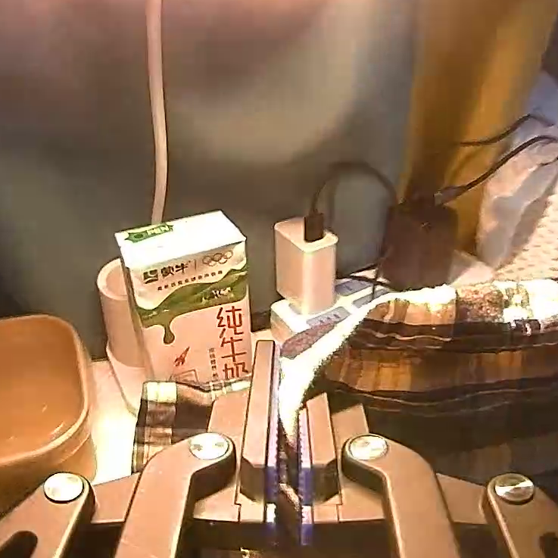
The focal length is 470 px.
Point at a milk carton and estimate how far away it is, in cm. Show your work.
Pixel: (192, 289)
Endpoints: (135, 314), (248, 292)
Apparent size = √((248 - 135)² + (314 - 292)²) = 115 px
Real size ≈ 6.4 cm
Distance = focal length · real size / apparent size = 470 · 6.4 / 115 = 26.2 cm
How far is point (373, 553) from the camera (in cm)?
6.7
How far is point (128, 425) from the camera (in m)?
0.268
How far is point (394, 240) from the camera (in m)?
0.336
